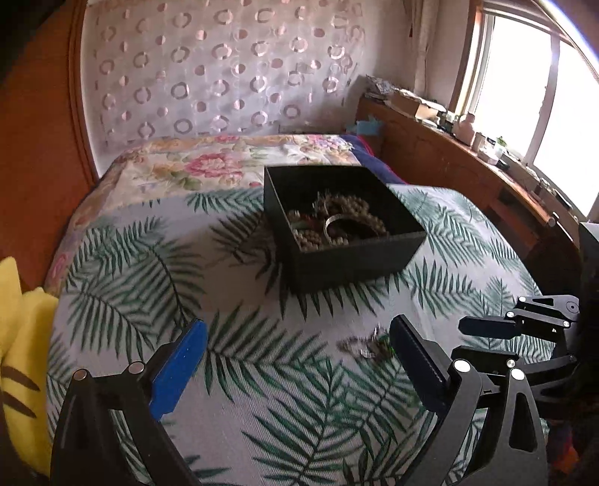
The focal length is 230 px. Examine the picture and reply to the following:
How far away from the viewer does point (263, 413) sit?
127mm

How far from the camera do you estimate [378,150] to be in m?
1.69

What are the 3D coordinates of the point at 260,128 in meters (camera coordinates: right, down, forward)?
(-0.332, -1.099, 1.769)

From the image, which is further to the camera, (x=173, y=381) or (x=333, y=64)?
(x=333, y=64)

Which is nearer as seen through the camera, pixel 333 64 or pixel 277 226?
pixel 277 226

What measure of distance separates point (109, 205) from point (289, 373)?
83.2cm

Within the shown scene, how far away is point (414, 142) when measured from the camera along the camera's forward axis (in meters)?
1.37

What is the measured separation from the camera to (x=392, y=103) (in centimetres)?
146.5

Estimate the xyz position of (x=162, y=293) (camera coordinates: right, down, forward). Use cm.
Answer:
(-12.1, 3.5, 17.7)

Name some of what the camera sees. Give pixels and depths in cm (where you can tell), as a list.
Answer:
- bed [232,168]: 89.7 cm
- metal bangle [339,224]

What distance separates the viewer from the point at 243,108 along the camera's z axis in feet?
5.20

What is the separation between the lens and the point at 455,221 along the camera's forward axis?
0.32m

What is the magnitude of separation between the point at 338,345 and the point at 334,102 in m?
2.13

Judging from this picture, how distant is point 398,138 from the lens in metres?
1.50

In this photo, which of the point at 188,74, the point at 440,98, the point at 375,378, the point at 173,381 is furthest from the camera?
the point at 440,98

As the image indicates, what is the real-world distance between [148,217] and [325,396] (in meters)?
0.27

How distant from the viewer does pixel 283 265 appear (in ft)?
0.69

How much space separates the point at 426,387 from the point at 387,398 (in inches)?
3.81
